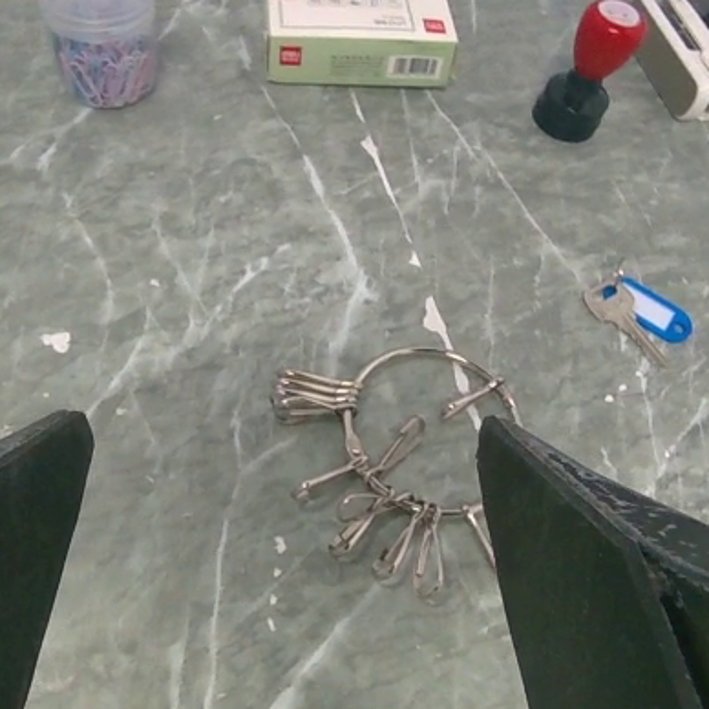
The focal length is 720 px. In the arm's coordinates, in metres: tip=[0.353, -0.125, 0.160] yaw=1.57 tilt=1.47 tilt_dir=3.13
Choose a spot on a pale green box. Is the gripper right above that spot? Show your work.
Pale green box: at (335, 35)
Going straight down, the gripper lands at: (268, 613)
Offset right in the picture: about 0.020 m
Offset up in the picture: about 0.307 m
Picture right, in the arm's axes = (cos(yaw), sin(yaw)) = (cos(1.57), sin(1.57)) = (0.001, 1.000)
Picture up, in the arm's axes = (-sin(yaw), cos(yaw)) = (-1.000, 0.001)
Move = offset right * picture right + offset up * picture up = 0.020 * (0.001, 1.000) + 0.307 * (-1.000, 0.001) = (-0.307, 0.020) m
Goal = tip + move = (0.353, -0.125) + (-0.307, 0.020) = (0.046, -0.105) m
Distance to move = sqrt((-0.307)^2 + 0.020^2) = 0.308 m
Lined up (within 0.02 m)? 0.308 >= 0.02, so no
